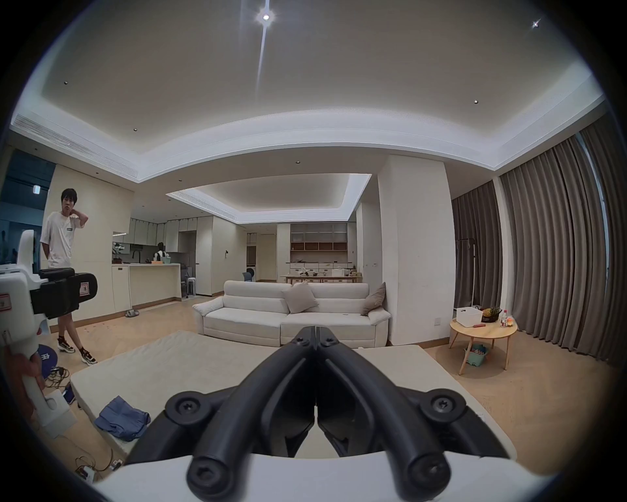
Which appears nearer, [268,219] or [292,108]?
[292,108]

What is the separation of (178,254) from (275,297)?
4.56 meters

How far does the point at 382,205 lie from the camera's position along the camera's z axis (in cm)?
241.7

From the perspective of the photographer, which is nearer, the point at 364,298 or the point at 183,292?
the point at 364,298

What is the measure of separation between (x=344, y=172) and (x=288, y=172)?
817mm

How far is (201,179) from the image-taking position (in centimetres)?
251.6

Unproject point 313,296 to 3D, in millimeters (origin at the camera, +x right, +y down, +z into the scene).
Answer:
(0, 668, 2664)

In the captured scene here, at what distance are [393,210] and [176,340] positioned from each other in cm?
251.4

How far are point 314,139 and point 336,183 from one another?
6.135 ft

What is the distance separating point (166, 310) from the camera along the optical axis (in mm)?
2996

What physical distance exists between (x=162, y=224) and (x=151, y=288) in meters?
3.35

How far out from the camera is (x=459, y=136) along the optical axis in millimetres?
1668

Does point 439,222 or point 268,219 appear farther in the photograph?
point 268,219

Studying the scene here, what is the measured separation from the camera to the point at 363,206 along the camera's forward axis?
400.1cm

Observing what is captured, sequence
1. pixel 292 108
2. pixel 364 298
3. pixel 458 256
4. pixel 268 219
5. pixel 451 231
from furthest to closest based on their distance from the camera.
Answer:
pixel 268 219 → pixel 458 256 → pixel 364 298 → pixel 451 231 → pixel 292 108

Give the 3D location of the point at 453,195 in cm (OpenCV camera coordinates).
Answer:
(294.6, -116.5, 306.5)

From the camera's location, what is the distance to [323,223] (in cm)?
581.5

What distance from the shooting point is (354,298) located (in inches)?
104.70

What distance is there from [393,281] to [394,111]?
1.98 metres

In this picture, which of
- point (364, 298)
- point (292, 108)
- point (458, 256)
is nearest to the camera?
point (292, 108)

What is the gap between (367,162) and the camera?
220.4 cm

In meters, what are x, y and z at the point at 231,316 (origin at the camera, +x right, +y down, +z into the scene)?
(-1.129, 0.899, 2.316)

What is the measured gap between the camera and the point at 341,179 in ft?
11.48
